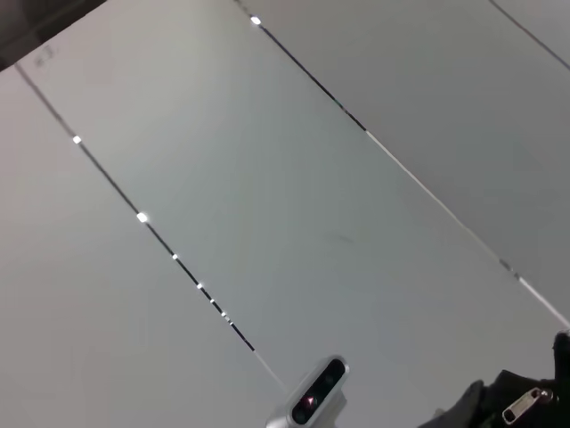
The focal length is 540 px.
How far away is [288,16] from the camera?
1.04 m

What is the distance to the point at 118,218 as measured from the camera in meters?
0.92

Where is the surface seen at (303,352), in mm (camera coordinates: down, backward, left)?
(216, -849, -19)

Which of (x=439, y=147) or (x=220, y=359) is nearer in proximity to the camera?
(x=220, y=359)

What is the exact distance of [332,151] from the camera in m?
0.96

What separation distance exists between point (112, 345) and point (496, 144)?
0.72 meters

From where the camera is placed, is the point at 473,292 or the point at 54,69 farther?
the point at 54,69

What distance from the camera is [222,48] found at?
1.02 m

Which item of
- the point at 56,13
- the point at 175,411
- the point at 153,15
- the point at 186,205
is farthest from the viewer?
the point at 56,13

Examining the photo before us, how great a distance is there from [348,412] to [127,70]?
2.341ft

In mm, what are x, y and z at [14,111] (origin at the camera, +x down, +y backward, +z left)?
(-188, -979, 497)

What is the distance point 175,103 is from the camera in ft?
3.24

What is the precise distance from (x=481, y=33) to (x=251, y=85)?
437 millimetres

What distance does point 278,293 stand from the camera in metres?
0.88

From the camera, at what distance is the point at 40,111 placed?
0.98 metres

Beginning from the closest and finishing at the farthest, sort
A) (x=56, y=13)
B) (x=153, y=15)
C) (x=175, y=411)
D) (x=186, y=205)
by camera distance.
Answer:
(x=175, y=411) < (x=186, y=205) < (x=153, y=15) < (x=56, y=13)

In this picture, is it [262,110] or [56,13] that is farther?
[56,13]

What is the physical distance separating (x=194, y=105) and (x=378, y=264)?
0.44 m

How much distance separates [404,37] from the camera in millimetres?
1011

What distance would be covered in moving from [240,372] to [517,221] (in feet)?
1.68

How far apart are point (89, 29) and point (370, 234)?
0.66 meters

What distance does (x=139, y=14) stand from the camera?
104.8 centimetres

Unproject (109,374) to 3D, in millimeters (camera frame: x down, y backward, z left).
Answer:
(246, -837, 279)
